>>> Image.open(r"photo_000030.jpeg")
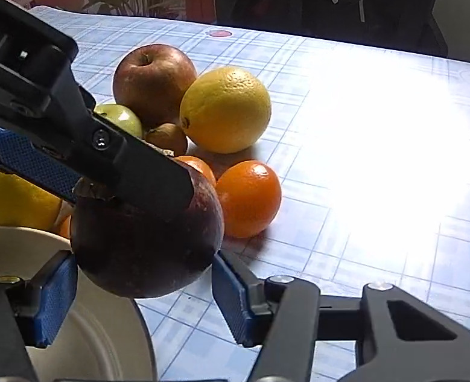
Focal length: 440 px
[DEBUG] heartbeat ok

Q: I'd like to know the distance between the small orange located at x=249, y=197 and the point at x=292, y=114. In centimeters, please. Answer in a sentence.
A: The segment joining the small orange located at x=249, y=197 and the point at x=292, y=114 has a length of 13.0 cm.
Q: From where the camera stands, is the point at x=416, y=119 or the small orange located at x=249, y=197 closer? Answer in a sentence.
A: Between the small orange located at x=249, y=197 and the point at x=416, y=119, the nearer to the camera turns out to be the small orange located at x=249, y=197.
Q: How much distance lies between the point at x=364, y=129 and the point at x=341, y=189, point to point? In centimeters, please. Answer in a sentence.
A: Between the point at x=364, y=129 and the point at x=341, y=189, the distance is 6.9 cm.
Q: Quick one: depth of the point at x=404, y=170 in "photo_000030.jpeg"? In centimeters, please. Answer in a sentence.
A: The camera sees the point at x=404, y=170 in "photo_000030.jpeg" at a depth of 28.4 cm.
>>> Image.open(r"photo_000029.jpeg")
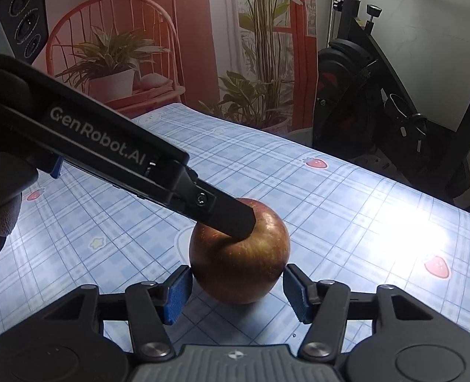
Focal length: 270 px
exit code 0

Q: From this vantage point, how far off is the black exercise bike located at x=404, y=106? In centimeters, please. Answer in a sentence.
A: The black exercise bike located at x=404, y=106 is at a depth of 59.9 cm.
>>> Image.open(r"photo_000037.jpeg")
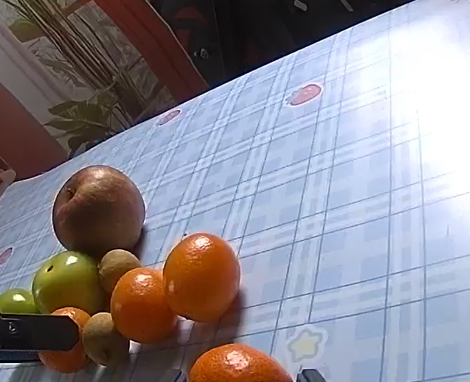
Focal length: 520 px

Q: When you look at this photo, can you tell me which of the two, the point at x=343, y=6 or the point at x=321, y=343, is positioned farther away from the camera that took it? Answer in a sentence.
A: Between the point at x=343, y=6 and the point at x=321, y=343, the more distant from the lens is the point at x=343, y=6.
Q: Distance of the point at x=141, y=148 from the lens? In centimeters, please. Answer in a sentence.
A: Along the camera's viewing axis, the point at x=141, y=148 is 49.6 cm out.
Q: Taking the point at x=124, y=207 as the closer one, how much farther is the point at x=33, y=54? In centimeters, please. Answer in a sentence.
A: Compared with the point at x=124, y=207, the point at x=33, y=54 is farther from the lens by 70.7 cm.
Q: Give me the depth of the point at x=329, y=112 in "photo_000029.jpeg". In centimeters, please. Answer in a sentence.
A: The camera is separated from the point at x=329, y=112 in "photo_000029.jpeg" by 106.3 cm.
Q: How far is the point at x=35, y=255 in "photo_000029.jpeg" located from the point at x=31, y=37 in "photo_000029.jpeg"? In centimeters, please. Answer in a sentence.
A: The point at x=31, y=37 in "photo_000029.jpeg" lies at a distance from the point at x=35, y=255 in "photo_000029.jpeg" of about 20.6 cm.
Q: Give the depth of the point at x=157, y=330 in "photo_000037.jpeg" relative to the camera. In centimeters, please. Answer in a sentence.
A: The camera sees the point at x=157, y=330 in "photo_000037.jpeg" at a depth of 25.2 cm.
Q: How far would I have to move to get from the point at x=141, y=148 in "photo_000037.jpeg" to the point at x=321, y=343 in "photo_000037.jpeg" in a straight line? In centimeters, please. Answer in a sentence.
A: The point at x=141, y=148 in "photo_000037.jpeg" and the point at x=321, y=343 in "photo_000037.jpeg" sit about 33.5 cm from each other.
